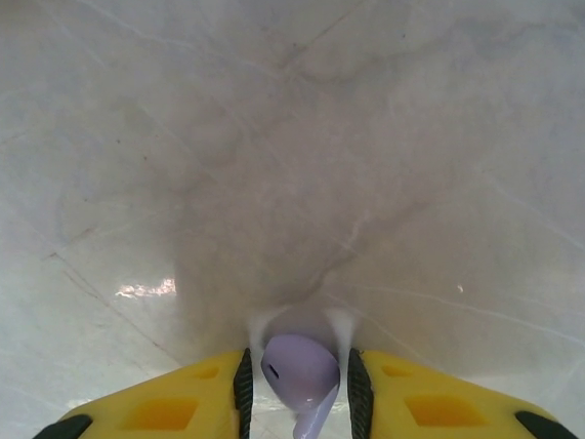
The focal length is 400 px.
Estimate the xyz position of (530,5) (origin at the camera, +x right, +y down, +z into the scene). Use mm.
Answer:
(37, -33, 62)

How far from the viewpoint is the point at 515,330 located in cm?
8.7

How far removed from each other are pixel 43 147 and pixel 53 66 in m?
0.015

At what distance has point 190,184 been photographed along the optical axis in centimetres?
7.6

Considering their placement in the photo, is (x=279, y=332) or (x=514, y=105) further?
(x=279, y=332)

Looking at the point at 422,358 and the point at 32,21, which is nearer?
the point at 32,21

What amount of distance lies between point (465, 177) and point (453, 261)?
17 millimetres

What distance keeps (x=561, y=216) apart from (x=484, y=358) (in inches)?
1.41

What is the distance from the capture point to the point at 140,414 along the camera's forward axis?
0.067m

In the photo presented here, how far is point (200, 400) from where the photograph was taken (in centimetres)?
6.8

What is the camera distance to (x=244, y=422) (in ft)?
0.269

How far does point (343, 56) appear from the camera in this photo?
6.6 cm

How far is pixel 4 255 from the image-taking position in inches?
3.31

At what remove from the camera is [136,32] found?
6.6 centimetres

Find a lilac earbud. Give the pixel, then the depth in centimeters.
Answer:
(300, 377), 8.5 centimeters

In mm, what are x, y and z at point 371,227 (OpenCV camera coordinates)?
(15, 1, 78)

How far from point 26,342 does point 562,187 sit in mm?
119
